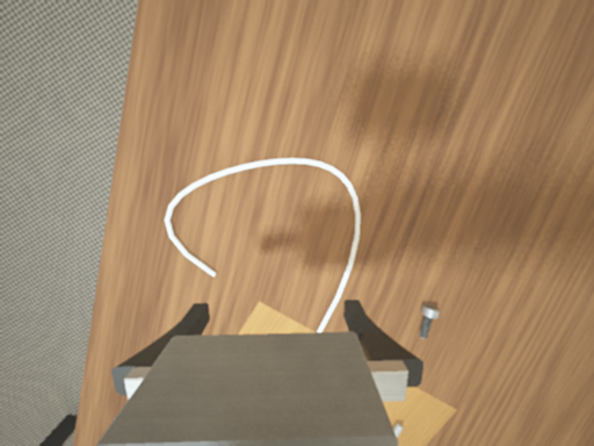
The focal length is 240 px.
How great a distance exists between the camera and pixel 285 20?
187 millimetres

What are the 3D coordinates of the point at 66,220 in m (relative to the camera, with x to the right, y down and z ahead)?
(-1.007, -0.013, 1.057)

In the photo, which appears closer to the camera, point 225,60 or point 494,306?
point 225,60

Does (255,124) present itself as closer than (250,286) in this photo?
Yes

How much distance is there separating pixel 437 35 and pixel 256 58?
0.145 m

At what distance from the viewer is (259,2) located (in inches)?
7.26

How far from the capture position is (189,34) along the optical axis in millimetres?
187

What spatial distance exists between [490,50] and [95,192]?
132.2 cm

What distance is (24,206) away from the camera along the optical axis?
3.410ft

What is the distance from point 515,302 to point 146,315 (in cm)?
36.5

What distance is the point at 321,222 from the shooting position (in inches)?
8.68

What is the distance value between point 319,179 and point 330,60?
0.094 m

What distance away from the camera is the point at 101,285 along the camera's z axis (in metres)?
0.226

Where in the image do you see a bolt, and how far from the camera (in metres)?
[427, 318], 0.232 metres

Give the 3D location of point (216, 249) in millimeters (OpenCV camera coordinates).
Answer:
(-74, 24, 222)

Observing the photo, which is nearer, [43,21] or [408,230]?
[408,230]

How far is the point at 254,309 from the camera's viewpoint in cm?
23.6

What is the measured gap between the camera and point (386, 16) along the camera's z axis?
189 mm
